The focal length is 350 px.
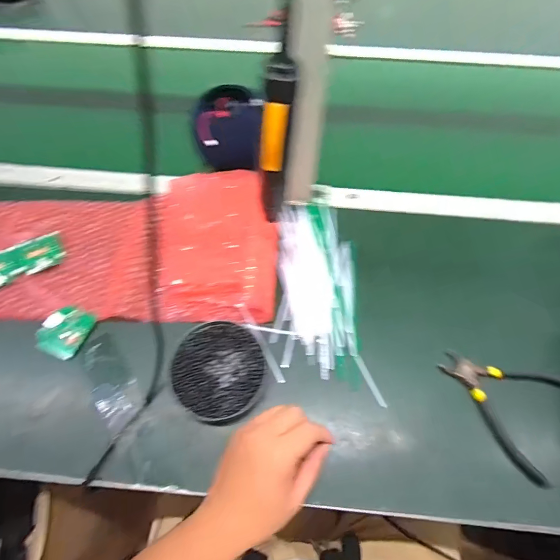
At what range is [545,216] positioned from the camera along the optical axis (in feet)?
1.794

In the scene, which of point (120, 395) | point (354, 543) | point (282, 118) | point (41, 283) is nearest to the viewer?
point (282, 118)

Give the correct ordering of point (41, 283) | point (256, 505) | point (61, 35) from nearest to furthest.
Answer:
1. point (256, 505)
2. point (41, 283)
3. point (61, 35)

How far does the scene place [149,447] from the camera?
0.375m

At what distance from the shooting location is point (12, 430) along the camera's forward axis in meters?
0.674

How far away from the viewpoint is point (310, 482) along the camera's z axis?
33.9 centimetres

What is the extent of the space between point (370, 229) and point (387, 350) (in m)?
0.187

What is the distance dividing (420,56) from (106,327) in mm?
893

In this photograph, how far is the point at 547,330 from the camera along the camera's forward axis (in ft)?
1.465

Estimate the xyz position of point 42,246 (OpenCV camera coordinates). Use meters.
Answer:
(-0.338, -0.047, 0.497)

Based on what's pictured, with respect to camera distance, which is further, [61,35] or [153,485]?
[61,35]

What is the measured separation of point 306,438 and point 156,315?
0.237 meters

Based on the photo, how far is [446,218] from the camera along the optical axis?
1.673ft

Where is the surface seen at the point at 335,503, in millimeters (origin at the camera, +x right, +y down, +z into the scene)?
(55, 225, 350)

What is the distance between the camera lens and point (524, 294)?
0.462 meters

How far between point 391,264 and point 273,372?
0.258 m

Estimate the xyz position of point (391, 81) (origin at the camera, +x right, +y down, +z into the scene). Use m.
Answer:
(0.263, -0.469, 0.825)

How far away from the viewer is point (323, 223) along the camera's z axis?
1.710 ft

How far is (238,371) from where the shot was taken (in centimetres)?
40.6

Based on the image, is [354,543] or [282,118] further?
[354,543]

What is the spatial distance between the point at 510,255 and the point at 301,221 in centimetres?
28.9

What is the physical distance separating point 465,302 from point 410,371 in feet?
0.424
